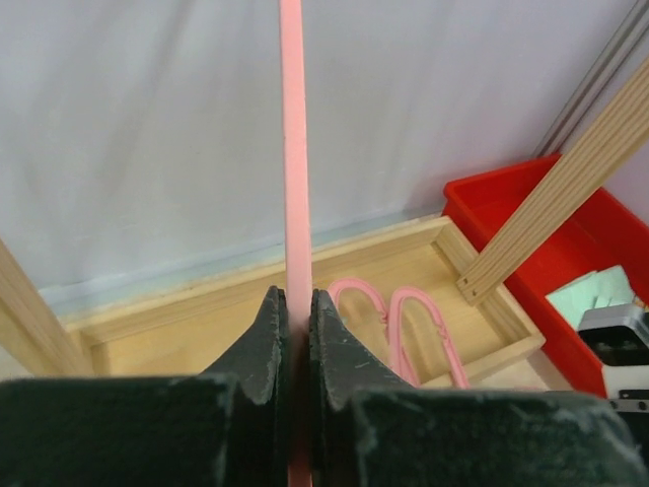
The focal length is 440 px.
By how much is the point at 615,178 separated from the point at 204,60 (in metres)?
0.715

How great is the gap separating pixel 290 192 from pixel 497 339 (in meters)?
0.598

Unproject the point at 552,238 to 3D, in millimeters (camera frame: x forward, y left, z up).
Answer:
(797, -403, 8)

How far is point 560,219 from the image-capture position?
50.1 centimetres

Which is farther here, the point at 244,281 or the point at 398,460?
the point at 244,281

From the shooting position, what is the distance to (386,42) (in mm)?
516

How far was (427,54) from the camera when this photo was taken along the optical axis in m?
0.559

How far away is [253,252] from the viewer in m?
0.693

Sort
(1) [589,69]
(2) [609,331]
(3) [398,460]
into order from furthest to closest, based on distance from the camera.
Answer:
(1) [589,69] → (2) [609,331] → (3) [398,460]

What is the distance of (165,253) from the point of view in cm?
62.2

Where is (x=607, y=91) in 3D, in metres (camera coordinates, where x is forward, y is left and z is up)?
(0.746, -0.470, 0.252)

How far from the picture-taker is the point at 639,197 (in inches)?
29.53

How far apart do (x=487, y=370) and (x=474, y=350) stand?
2.30 inches

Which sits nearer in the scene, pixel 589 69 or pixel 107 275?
pixel 107 275

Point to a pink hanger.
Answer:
(295, 152)

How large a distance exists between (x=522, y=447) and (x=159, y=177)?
0.538 metres

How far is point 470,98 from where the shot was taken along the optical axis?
0.662 meters

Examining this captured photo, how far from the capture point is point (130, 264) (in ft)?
1.989
